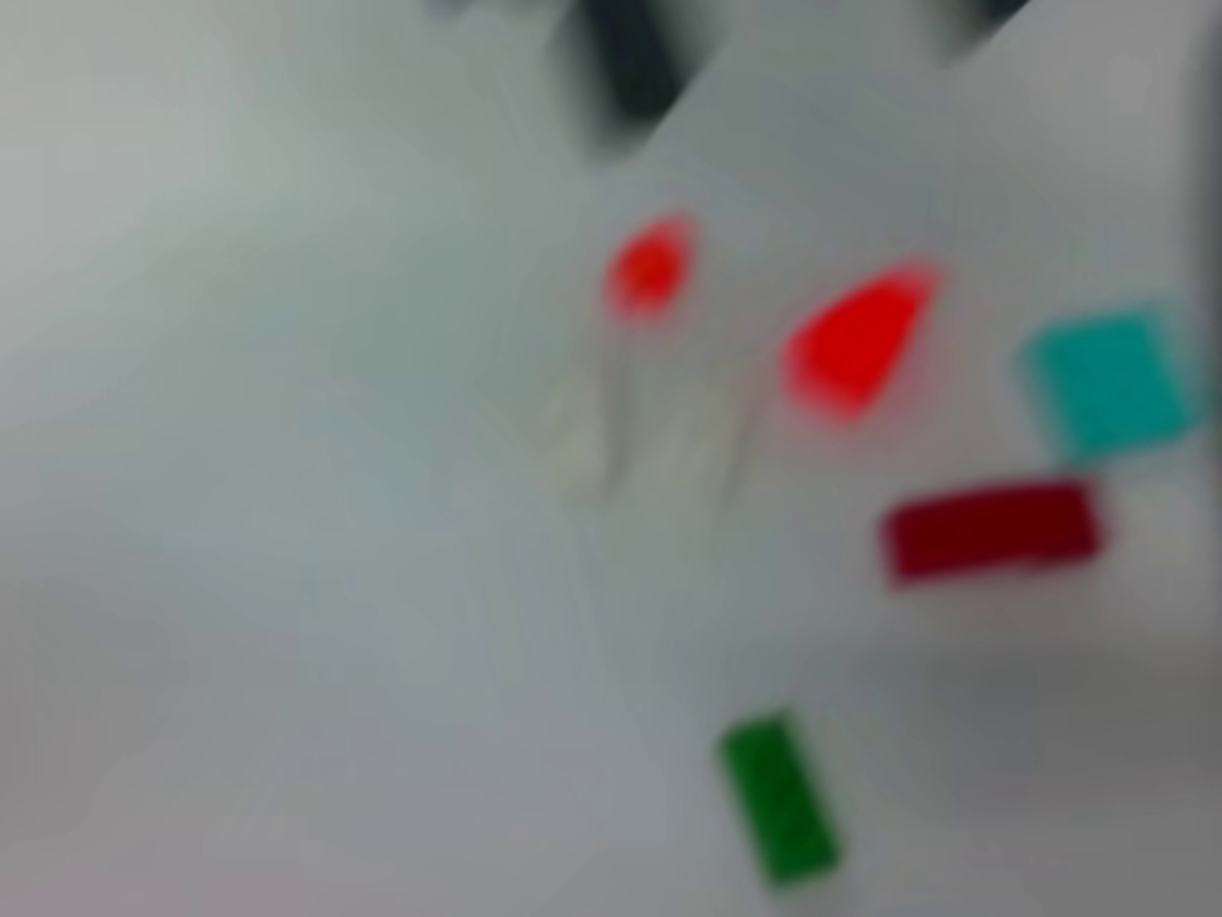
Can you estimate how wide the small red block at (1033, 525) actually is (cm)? 1.7 centimetres
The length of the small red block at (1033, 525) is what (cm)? 4.8 centimetres
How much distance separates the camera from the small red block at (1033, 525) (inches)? 13.2 inches
